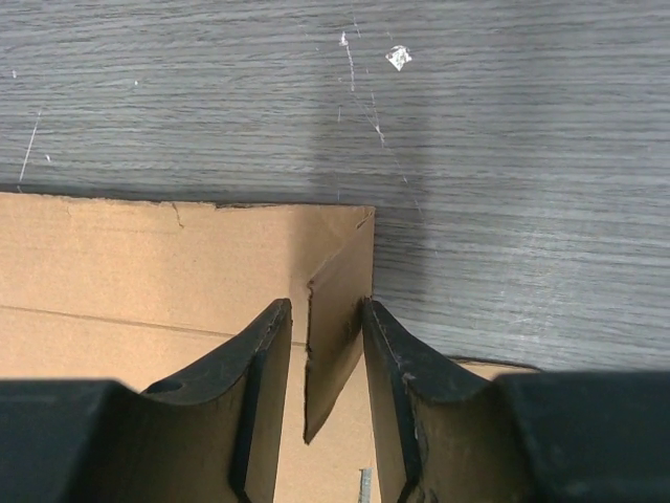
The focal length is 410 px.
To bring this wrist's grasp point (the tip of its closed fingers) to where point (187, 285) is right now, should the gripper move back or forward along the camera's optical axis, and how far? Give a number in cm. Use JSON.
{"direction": "forward", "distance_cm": 2.9}

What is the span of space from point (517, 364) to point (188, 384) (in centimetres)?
12.6

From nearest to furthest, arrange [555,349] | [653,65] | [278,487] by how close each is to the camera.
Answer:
1. [653,65]
2. [555,349]
3. [278,487]

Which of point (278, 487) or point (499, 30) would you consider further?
point (278, 487)

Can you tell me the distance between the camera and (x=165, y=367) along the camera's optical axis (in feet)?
0.638

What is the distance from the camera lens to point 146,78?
6.12 inches

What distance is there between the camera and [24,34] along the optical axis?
162 millimetres

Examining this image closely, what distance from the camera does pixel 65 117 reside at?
169mm

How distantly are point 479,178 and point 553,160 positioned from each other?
0.90 inches

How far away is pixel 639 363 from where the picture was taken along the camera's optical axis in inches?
5.64

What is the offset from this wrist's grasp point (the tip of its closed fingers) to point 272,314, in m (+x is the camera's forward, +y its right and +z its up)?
(-0.024, -0.015, 0.000)

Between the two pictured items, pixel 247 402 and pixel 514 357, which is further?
pixel 514 357

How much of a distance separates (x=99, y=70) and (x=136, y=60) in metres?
0.017

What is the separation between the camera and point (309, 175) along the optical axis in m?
0.152

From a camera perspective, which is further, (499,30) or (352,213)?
(352,213)

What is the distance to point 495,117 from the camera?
132 mm

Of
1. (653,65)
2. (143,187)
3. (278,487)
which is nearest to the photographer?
(653,65)

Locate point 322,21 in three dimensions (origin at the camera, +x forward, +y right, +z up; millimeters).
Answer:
(135, -2, 78)

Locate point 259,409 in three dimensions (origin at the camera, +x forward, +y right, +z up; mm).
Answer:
(81, -14, -30)

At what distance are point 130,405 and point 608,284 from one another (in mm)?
151

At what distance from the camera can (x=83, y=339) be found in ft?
0.662

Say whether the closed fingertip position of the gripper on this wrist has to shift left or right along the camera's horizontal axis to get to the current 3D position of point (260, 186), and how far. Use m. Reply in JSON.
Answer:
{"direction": "left", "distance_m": 0.024}

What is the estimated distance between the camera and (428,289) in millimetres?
154

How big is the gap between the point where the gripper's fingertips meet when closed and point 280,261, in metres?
0.028

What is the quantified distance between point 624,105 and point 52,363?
26.9 centimetres

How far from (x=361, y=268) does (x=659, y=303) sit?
10.0cm

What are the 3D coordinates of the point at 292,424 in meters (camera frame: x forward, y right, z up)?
(0.186, -0.017, -0.077)
